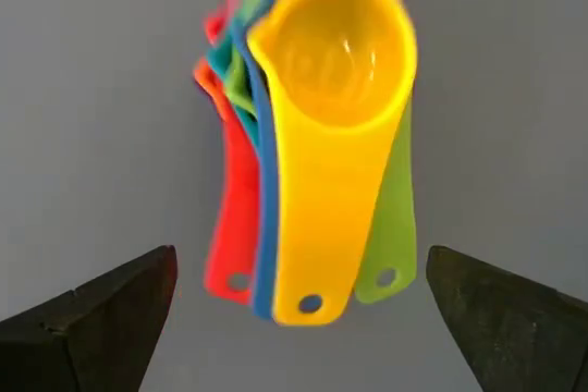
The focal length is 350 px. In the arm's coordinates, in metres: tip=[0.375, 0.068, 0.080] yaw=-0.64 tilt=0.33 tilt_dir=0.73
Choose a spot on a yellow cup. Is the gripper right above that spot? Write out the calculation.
Yellow cup: pixel (332, 120)
Where the gripper would land: (298, 252)
Error right in the picture ≈ 0.010 m
Error up in the picture ≈ 0.045 m
Picture right, in the arm's axes = (cos(yaw), sin(yaw)) = (cos(-0.64), sin(-0.64)) = (0.802, -0.597)
Picture up, in the arm's axes = (-sin(yaw), cos(yaw)) = (0.597, 0.802)
Move = error right * picture right + error up * picture up = 0.010 * (0.802, -0.597) + 0.045 * (0.597, 0.802) = (0.035, 0.030) m
Goal = tip + move = (0.375, 0.068) + (0.035, 0.030) = (0.410, 0.098) m
Length of the move = sqrt(0.035^2 + 0.030^2) = 0.046 m
Lined up (within 0.02 m)? 0.046 >= 0.02, so no
